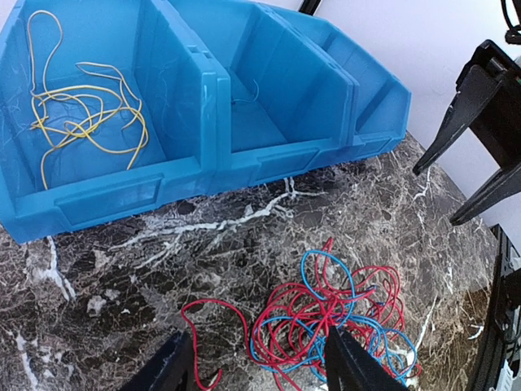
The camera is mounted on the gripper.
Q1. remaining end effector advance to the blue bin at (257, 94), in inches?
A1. 12.6 in

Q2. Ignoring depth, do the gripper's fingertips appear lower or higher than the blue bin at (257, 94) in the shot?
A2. lower

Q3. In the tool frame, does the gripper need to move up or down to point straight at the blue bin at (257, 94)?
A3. up

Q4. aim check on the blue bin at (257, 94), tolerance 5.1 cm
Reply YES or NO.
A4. NO

